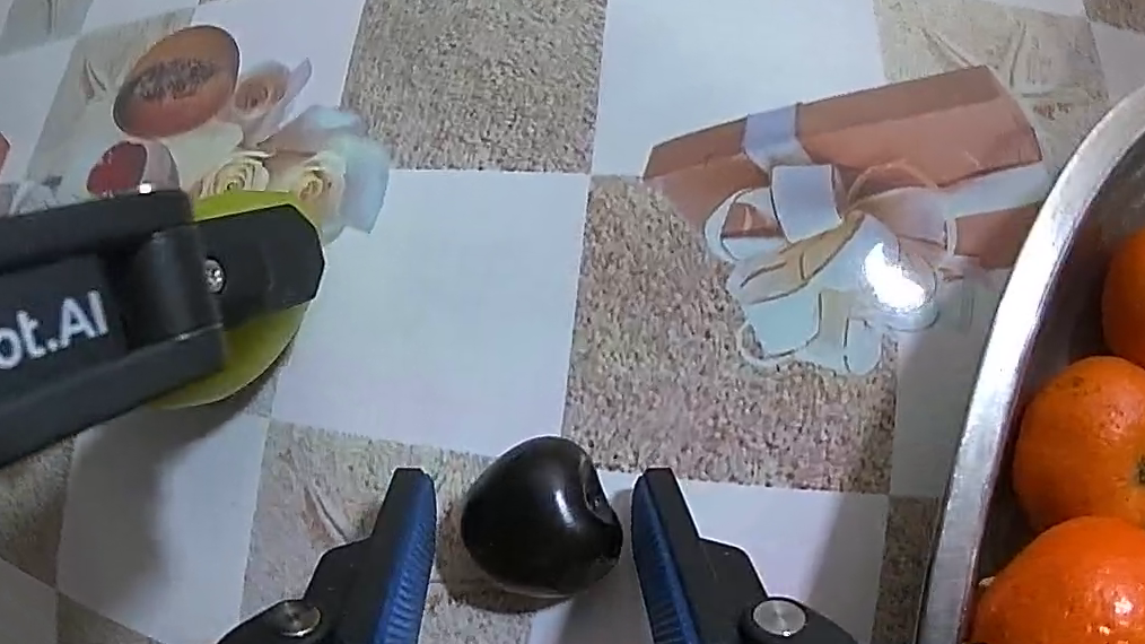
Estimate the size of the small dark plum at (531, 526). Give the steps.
Real size ≈ 2.6 cm
Edges: (471, 557), (604, 491)
Size in the image = √((604 - 471)² + (557 - 491)²) = 148 px
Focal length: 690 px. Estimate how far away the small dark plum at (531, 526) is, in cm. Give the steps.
Depth = focal length · real size / size in the image = 690 · 2.6 / 148 = 12.1 cm
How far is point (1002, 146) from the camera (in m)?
0.13
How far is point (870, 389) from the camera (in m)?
0.12
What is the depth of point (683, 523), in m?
0.10
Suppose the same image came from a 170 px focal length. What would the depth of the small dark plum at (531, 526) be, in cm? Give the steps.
Depth = focal length · real size / size in the image = 170 · 2.6 / 148 = 3.0 cm
